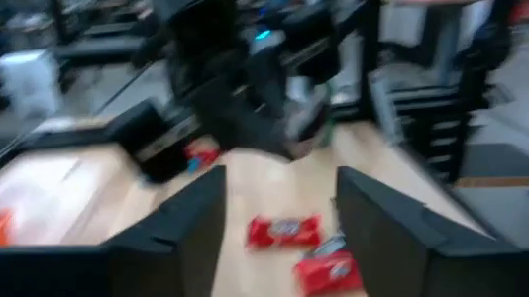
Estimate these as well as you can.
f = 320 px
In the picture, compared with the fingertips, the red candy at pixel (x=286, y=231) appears lower.
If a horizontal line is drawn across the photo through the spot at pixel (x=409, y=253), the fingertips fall above it.
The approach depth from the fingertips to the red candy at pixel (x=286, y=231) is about 8 inches.
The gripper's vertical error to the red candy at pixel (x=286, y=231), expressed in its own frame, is 7 inches down.
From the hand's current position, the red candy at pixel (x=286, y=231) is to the right.
